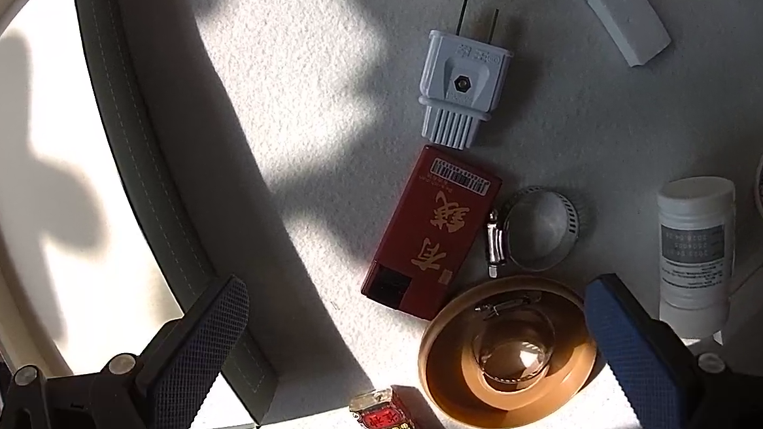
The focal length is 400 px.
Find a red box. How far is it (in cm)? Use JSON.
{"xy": [430, 231], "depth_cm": 17.1}
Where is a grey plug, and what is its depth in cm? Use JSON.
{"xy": [464, 83], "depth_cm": 16.1}
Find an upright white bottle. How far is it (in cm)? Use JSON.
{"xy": [695, 254], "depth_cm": 14.2}
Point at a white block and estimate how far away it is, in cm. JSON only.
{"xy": [620, 6], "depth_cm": 16.1}
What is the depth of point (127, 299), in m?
0.181
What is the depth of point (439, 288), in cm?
17.5
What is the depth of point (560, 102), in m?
0.173
